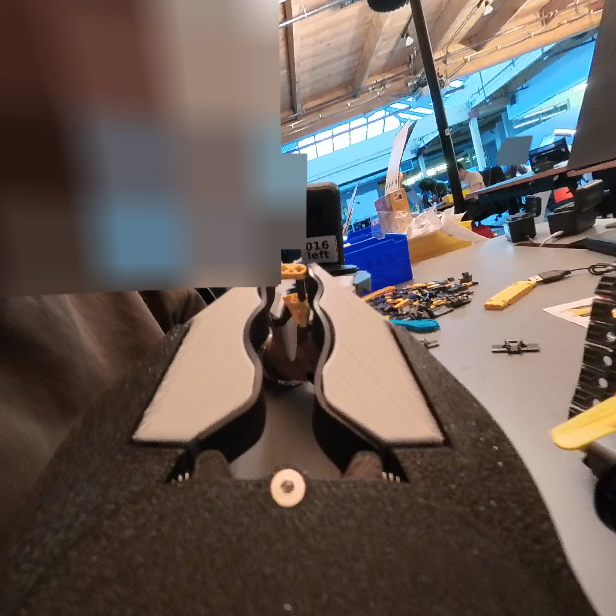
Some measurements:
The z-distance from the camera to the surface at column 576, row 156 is 14.7 in.
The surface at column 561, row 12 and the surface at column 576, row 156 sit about 291.1 in from each other.
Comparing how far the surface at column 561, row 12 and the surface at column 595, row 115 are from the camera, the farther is the surface at column 561, row 12.
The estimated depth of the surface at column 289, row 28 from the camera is 139.3 in.
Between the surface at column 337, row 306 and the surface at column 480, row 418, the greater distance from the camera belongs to the surface at column 337, row 306.
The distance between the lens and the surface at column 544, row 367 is 10.6 in.
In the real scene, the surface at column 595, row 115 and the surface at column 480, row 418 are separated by 18.8 in, point to point.
